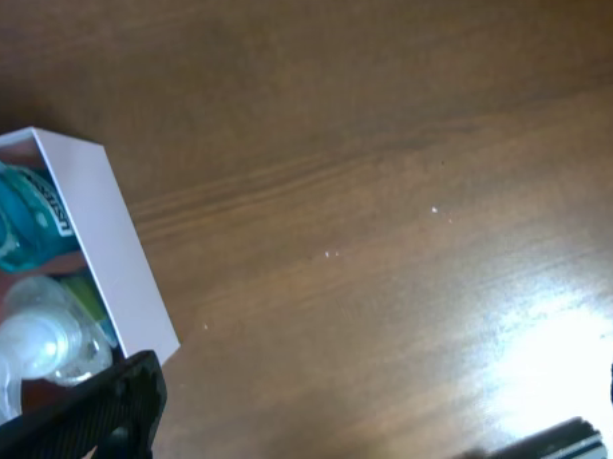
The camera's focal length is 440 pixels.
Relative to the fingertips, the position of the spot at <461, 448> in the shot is lower.
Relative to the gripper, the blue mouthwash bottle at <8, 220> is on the left.
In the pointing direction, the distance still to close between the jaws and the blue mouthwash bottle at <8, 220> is 15.0 cm.
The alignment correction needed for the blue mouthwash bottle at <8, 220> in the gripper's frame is 20.9 cm to the left and 3.3 cm down.
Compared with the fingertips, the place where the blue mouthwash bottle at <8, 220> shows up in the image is higher.
